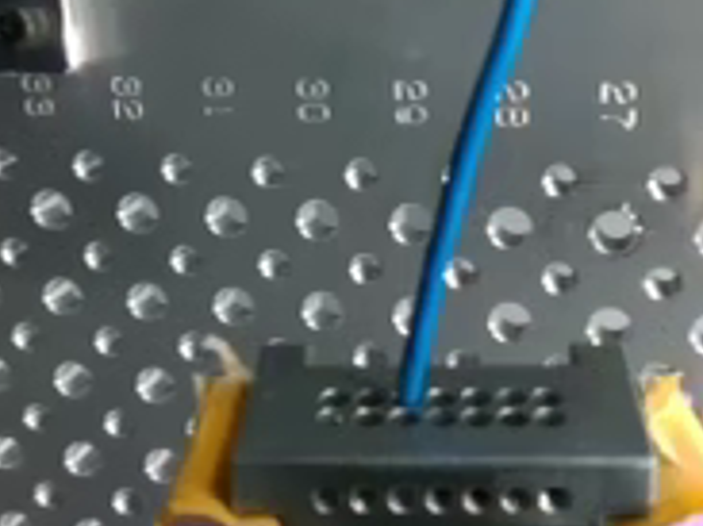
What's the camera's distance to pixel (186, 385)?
around 259mm

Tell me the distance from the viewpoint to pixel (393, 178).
around 231mm

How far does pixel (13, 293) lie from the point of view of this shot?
around 264mm

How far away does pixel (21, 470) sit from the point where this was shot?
around 279mm

